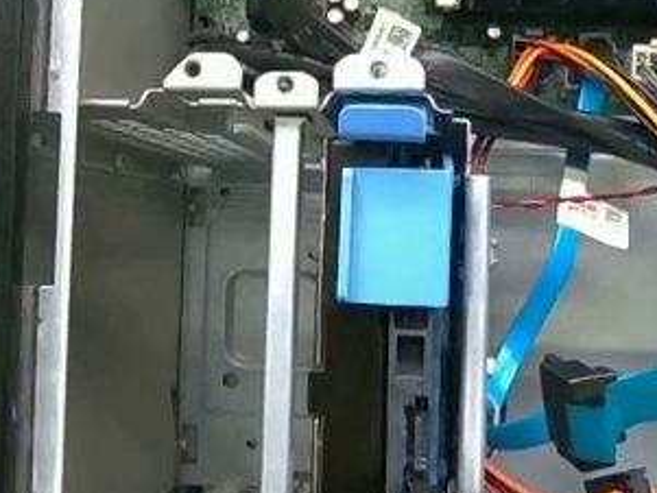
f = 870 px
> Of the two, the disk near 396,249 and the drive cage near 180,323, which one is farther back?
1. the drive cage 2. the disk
1. the drive cage
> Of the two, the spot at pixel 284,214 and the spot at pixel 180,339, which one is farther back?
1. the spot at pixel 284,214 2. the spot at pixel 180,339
2. the spot at pixel 180,339
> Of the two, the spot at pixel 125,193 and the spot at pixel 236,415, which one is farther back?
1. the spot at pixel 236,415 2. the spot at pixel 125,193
1. the spot at pixel 236,415
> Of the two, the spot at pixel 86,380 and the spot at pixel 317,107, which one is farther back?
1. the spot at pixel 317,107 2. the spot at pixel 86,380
2. the spot at pixel 86,380
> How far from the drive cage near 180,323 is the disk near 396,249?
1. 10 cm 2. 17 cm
2. 17 cm
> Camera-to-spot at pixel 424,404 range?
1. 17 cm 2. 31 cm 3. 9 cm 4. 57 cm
1. 17 cm
